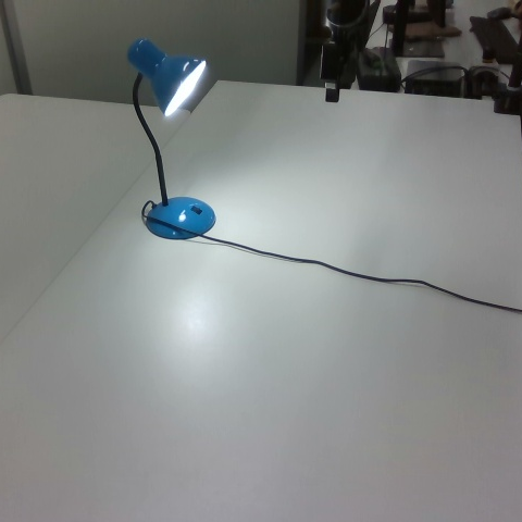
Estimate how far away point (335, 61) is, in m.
1.037
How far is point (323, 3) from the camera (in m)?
1.045
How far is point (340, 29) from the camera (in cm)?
104.0
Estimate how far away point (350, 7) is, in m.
1.018
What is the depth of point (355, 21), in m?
1.031
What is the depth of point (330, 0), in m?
1.026
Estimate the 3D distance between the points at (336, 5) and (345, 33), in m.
0.045
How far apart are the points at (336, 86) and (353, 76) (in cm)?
9.4
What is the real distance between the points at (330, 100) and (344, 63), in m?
0.062
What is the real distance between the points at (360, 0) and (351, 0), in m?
0.013
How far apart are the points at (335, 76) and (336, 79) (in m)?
0.010
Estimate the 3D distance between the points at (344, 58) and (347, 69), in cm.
9.3
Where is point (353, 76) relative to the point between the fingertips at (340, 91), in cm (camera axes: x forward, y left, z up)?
1.9, -2.7, 3.1
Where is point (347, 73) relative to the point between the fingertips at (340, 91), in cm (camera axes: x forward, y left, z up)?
2.2, -1.7, 3.8
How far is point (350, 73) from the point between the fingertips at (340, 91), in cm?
4.7
